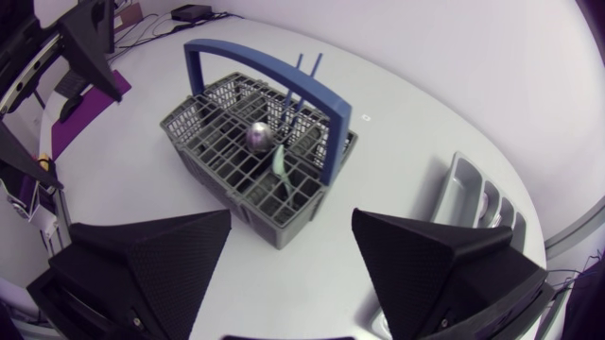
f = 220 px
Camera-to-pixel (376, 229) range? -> The camera is 8.0 cm from pixel (376, 229).
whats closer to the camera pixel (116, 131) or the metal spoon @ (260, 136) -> The metal spoon @ (260, 136) is closest.
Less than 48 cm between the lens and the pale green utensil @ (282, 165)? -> yep
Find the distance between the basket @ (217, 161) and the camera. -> Approximately 22.3 cm.
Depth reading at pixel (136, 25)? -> Estimated at 86.6 cm.
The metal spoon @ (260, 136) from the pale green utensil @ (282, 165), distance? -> 3.6 cm or so.
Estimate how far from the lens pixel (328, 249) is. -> Its depth is about 28.6 cm.
